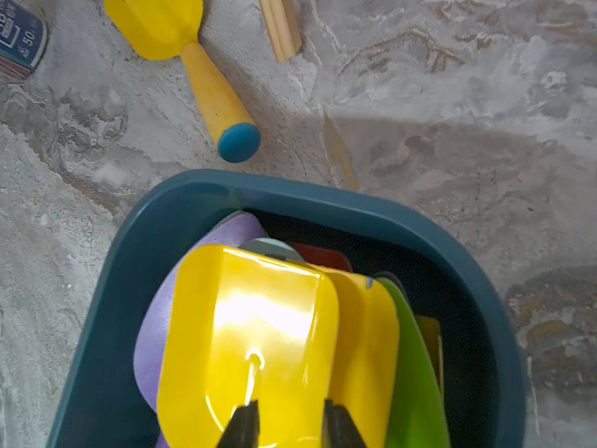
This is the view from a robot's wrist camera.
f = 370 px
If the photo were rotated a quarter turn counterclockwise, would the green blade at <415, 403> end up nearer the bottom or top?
top
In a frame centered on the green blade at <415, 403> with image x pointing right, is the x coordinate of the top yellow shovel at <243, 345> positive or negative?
negative
